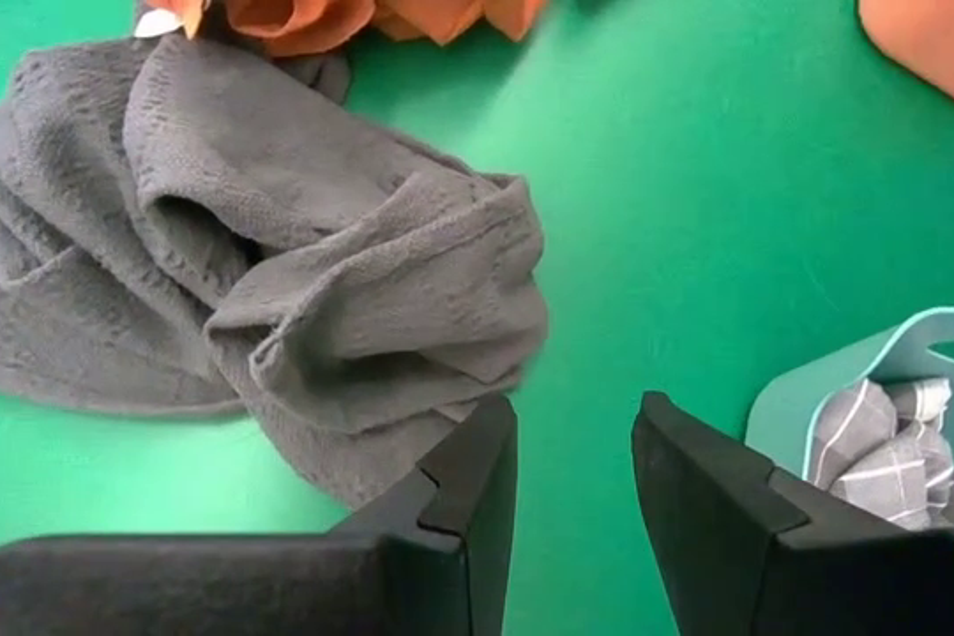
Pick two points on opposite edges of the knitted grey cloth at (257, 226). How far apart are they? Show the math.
Physical size ≈ 18.3 cm
Opposite edges: (199, 414), (301, 85)
Apparent size = √((301 - 199)² + (414 - 85)²) = 344 px
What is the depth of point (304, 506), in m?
0.295
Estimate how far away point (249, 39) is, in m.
0.303
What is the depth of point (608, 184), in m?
0.375
